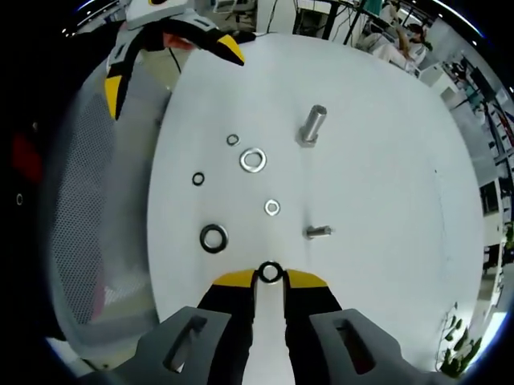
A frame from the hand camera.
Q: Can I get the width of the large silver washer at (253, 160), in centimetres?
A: 3.7 cm
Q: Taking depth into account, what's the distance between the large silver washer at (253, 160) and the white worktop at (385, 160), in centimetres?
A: 22.9 cm
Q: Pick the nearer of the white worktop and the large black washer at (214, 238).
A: The large black washer
